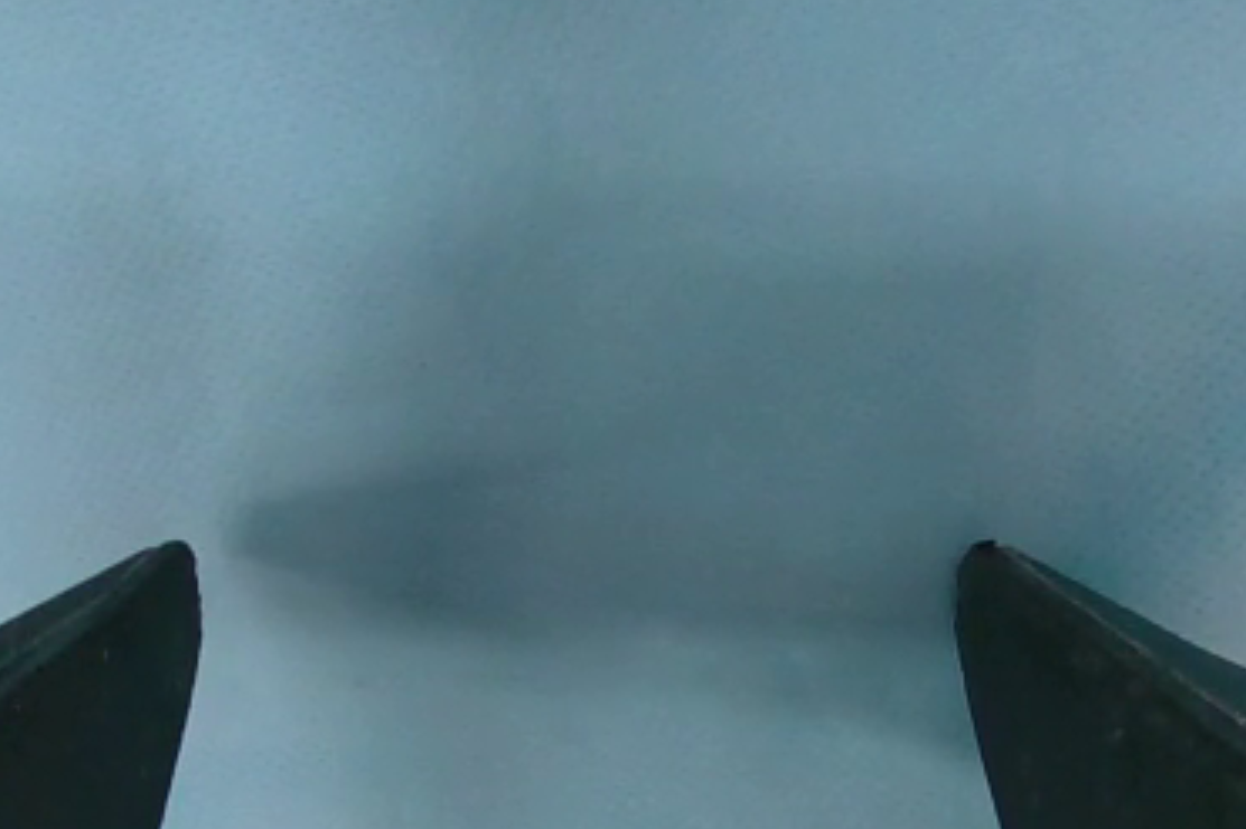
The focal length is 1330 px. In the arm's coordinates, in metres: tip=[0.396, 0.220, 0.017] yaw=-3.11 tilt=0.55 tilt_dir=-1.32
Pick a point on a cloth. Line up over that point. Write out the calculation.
Cloth: at (579, 132)
Spot straight below the gripper: (583, 558)
Offset right in the image ≈ 0.000 m
Offset up in the image ≈ 0.050 m
Image right, in the arm's axes = (cos(yaw), sin(yaw)) = (cos(-3.11), sin(-3.11)) = (-1.000, -0.032)
Image up, in the arm's axes = (-sin(yaw), cos(yaw)) = (0.032, -1.000)
Move = offset right · image right + offset up · image up = 0.000 · (-1.000, -0.032) + 0.050 · (0.032, -1.000) = (0.002, -0.050) m
New position = tip + move = (0.396, 0.220) + (0.002, -0.050) = (0.398, 0.170) m
Distance to move = √(0.002² + (-0.050)²) = 0.050 m
Lined up before the move (within 0.02 m)? 0.050 ≥ 0.02, so no
